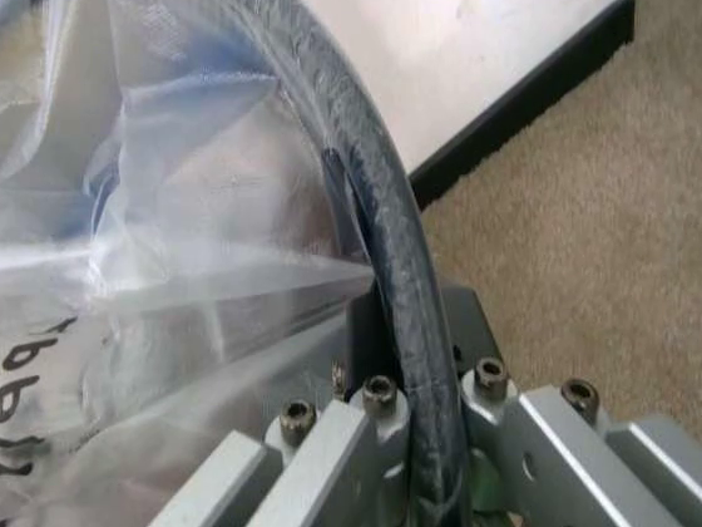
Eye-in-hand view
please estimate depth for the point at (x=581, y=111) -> Estimated at 48.6 cm.
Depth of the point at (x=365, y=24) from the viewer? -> That's 39.0 cm.
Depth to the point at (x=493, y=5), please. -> The camera is 42.1 cm from the point at (x=493, y=5).
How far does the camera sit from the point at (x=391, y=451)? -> Around 8.3 cm.
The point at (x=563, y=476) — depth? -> That's 6.6 cm.
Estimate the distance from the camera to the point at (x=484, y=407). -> That's 8.5 cm.
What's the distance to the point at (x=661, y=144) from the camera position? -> It's roughly 42.4 cm from the lens.
